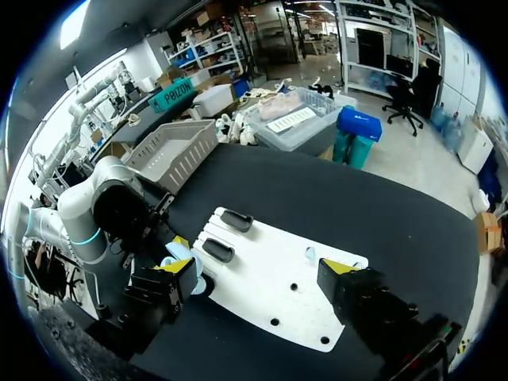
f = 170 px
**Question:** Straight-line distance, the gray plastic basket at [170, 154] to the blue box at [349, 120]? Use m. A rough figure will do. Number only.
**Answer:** 1.10

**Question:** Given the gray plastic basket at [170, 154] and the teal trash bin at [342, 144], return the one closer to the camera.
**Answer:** gray plastic basket

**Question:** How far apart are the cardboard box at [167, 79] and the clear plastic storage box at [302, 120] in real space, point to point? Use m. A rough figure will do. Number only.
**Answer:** 3.21

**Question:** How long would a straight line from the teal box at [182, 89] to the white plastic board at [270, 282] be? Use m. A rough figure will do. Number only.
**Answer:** 1.47

